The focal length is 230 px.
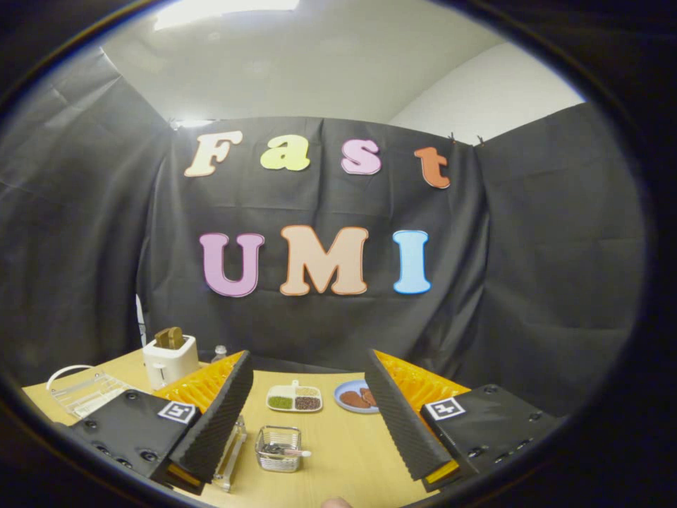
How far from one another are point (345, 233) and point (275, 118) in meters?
0.855

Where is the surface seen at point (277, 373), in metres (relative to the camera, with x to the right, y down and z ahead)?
(-0.208, 0.492, 0.702)

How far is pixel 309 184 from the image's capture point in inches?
39.16

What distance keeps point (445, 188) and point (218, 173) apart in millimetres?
1153

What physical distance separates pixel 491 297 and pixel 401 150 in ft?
3.156

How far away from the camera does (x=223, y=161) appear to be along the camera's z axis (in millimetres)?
957

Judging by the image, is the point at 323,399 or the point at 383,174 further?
the point at 383,174

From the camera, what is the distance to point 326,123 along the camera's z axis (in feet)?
3.513

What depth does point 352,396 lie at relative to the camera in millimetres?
568

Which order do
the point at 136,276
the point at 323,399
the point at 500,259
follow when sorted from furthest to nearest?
the point at 500,259, the point at 136,276, the point at 323,399

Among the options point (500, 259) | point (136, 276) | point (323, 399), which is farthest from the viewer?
point (500, 259)

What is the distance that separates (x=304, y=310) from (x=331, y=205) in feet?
1.718

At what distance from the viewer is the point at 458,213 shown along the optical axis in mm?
1050

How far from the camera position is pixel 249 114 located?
1.394m

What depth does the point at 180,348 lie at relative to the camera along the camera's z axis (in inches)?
19.95

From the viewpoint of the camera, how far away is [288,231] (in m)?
0.945

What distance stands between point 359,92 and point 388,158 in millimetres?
1116

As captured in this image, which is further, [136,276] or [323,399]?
[136,276]

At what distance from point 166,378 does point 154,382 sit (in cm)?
5.3

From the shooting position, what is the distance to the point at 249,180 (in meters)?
0.962

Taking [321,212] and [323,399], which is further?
[321,212]

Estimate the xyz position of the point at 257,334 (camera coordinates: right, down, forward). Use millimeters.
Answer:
(-330, 382, 863)

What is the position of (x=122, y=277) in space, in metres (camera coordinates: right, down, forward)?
(-0.943, 0.108, 0.674)
